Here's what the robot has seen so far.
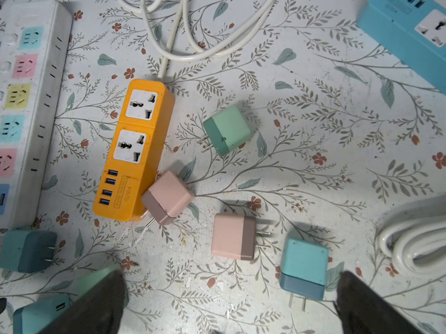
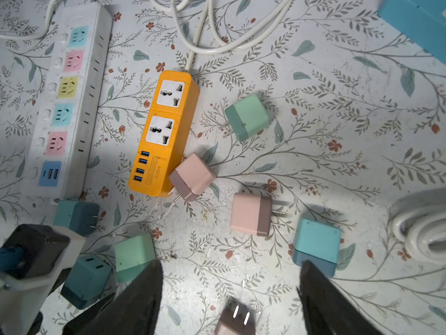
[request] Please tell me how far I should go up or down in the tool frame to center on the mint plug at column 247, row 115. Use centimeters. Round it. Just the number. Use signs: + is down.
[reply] -3
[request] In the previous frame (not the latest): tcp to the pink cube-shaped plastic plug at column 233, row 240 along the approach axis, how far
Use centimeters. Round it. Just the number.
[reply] 10
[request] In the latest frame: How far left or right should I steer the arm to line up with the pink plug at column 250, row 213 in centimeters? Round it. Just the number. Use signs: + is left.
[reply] -2
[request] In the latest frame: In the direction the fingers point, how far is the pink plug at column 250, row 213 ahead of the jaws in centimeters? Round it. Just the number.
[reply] 10
